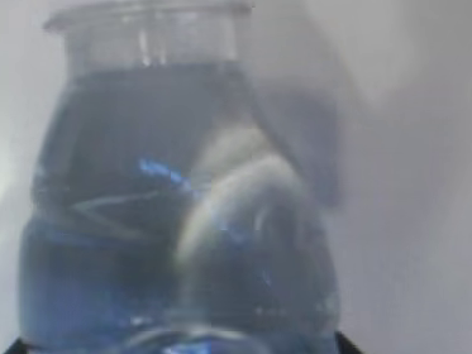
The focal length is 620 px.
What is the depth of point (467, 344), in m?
0.15
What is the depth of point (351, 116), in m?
0.14
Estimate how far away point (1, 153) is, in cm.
13.5
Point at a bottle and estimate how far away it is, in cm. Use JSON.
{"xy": [189, 161], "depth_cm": 13.4}
